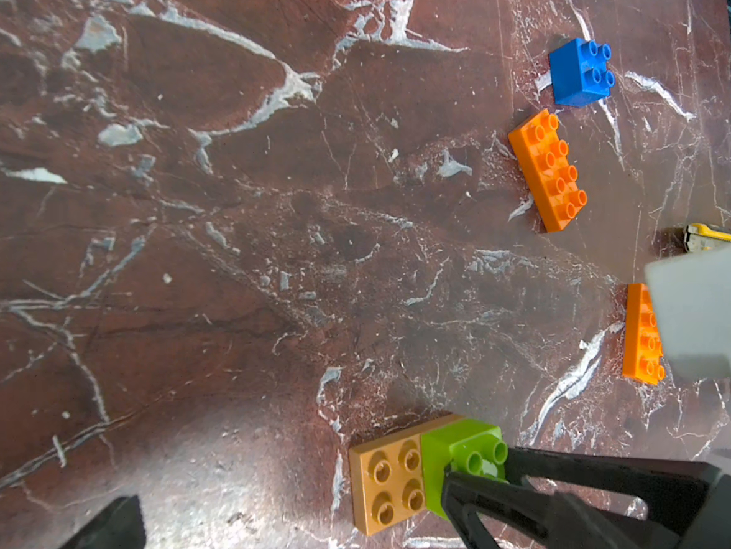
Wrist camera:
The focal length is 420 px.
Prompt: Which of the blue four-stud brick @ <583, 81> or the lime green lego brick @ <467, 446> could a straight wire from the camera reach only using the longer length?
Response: the blue four-stud brick

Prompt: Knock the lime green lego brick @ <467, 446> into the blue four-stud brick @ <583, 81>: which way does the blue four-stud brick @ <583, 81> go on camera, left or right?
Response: right

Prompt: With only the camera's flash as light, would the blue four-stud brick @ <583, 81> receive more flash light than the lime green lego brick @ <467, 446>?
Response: no

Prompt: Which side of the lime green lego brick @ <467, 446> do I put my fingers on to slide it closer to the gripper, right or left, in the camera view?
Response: right

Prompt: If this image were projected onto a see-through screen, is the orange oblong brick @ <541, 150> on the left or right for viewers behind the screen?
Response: left

